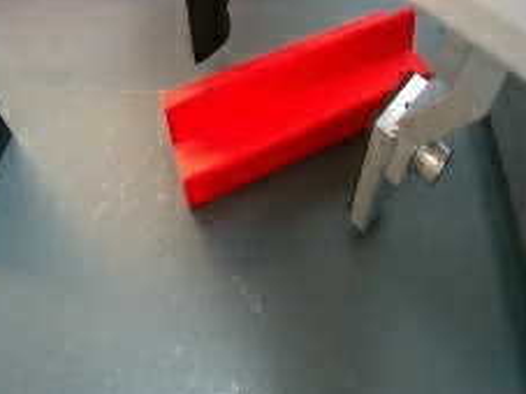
length (the red board at (232, 128)) (inches)	4
the red board at (232, 128) depth estimate (inches)	5
